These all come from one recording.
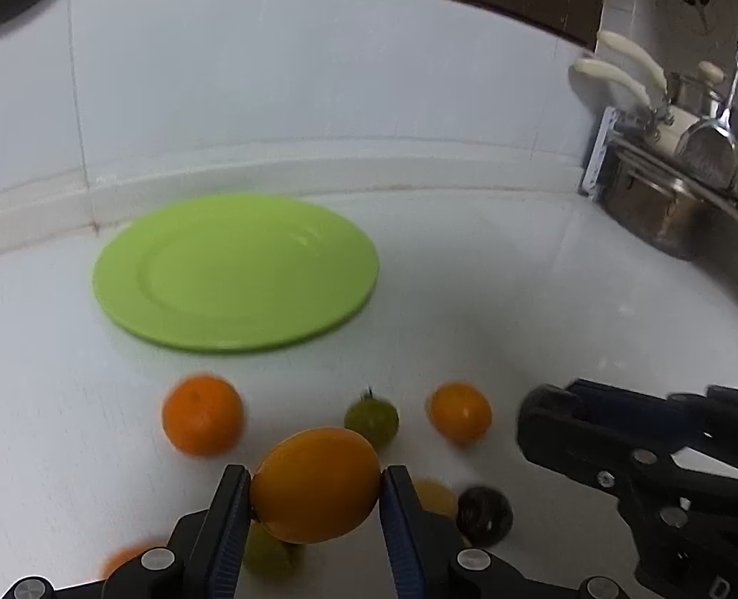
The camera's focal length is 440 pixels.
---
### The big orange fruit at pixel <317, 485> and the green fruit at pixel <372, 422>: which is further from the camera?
the green fruit

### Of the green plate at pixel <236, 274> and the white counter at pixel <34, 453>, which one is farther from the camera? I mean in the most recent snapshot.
the green plate

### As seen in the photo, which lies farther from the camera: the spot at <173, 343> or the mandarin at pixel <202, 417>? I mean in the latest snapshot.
the spot at <173, 343>

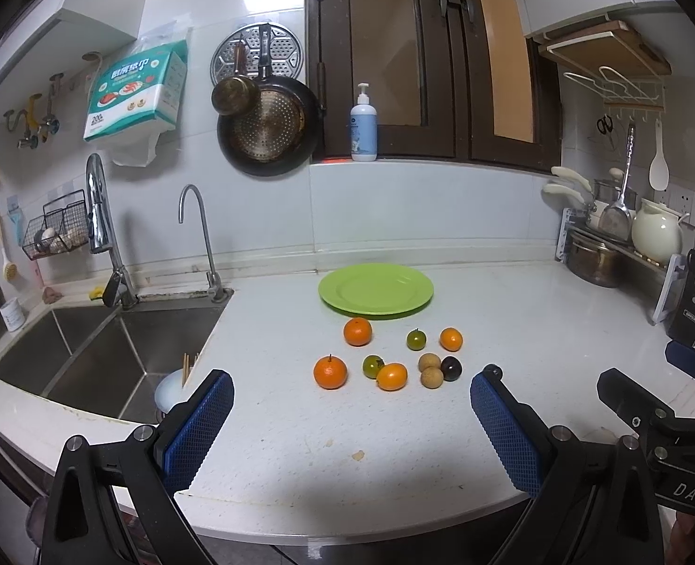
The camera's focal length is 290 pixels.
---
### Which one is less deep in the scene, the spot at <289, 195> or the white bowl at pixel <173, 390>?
the white bowl at pixel <173, 390>

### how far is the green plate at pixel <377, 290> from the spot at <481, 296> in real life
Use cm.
~21.0 centimeters

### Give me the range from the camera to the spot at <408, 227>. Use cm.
~66.2 centimeters

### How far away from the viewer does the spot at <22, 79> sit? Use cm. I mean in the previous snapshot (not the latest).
~26.8 centimeters

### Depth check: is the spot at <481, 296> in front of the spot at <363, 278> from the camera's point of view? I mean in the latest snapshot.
yes

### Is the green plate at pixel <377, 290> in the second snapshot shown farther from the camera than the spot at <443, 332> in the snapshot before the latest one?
yes

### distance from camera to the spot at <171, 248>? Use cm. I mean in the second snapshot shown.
~62.7 centimeters

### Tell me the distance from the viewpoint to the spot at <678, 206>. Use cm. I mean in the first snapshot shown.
~51.9 centimeters

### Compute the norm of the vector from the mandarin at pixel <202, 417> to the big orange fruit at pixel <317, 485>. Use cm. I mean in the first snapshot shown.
~10.5 centimeters

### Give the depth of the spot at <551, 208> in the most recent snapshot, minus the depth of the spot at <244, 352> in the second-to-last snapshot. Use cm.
39.8 centimeters

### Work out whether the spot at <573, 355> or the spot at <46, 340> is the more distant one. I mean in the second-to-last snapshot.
the spot at <573, 355>

